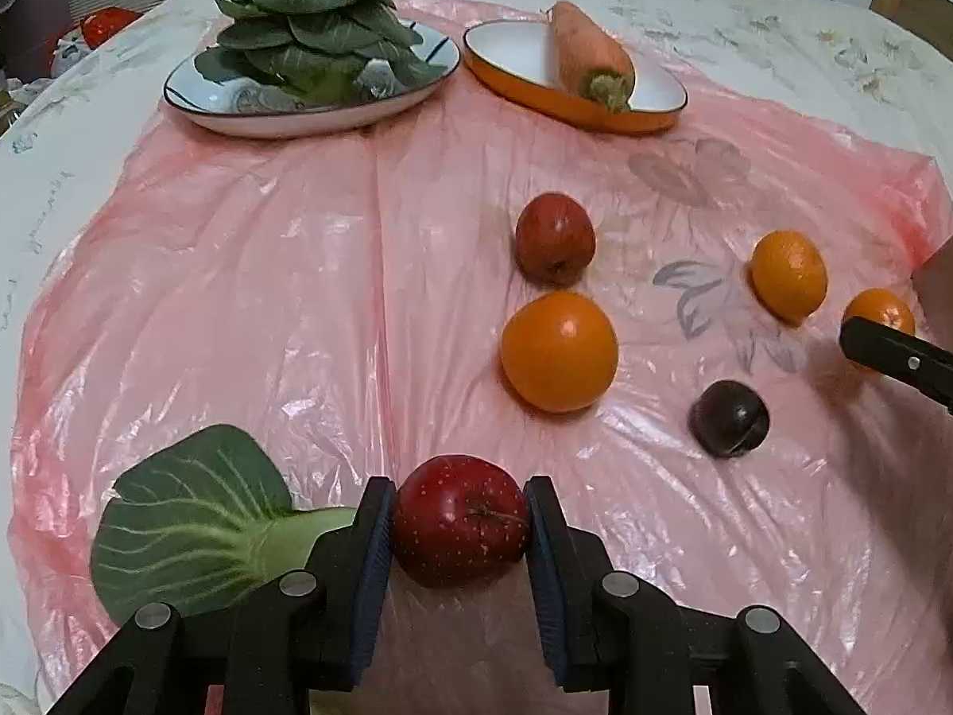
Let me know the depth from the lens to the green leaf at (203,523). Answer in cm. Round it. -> 11 cm
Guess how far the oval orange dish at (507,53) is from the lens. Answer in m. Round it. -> 0.30 m
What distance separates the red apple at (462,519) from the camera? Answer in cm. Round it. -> 9 cm
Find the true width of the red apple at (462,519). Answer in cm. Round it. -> 3 cm
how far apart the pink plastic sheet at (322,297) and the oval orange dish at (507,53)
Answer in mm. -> 259 mm
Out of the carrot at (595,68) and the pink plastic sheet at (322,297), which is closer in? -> the pink plastic sheet
